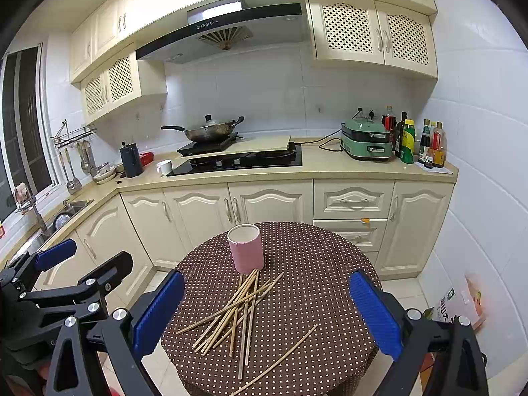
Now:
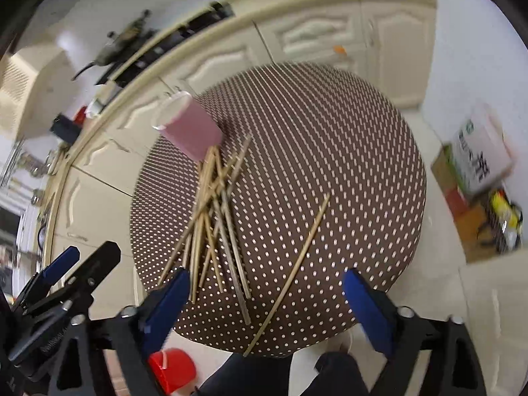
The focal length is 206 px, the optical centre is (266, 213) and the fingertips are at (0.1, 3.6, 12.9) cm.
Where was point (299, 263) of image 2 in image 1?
[286, 355]
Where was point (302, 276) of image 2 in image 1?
[285, 363]
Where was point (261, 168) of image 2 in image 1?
[282, 296]
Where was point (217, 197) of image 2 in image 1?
[247, 302]
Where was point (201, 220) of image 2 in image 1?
[232, 311]
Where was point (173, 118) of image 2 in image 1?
[245, 242]
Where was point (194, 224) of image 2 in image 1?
[226, 311]
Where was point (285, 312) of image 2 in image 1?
[266, 380]
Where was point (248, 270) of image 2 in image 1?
[252, 350]
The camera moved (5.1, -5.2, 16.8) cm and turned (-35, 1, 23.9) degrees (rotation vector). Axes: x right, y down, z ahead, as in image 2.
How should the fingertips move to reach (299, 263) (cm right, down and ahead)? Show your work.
Same point in image 1: (286, 355)
Lens distortion: too large to triangulate
Depth ≈ 23.7 cm
Right of the camera = (x - centre x) · depth / focal length = (299 - 266) · 23.7 / 206 = 3.8 cm
Down from the camera = (y - centre y) · depth / focal length = (263 - 213) · 23.7 / 206 = 5.8 cm
Offset = (right, down, depth) - fingertips = (3.8, 5.8, 23.7) - (0.1, 3.6, 12.9) = (3.7, 2.2, 10.8) cm
If I closed now, would that point be between the fingertips? no
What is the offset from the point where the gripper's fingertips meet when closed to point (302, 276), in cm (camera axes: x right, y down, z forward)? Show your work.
Same point in image 1: (285, 363)
Lens distortion: too large to triangulate
Depth ≈ 23.2 cm
Right of the camera ≈ 4.2 cm
Down from the camera ≈ 7.3 cm
Offset = (right, down, depth) - fingertips = (4.2, 7.3, 23.2) - (0.1, 3.6, 12.9) = (4.1, 3.7, 10.3) cm
If I closed now, would that point be between the fingertips? no
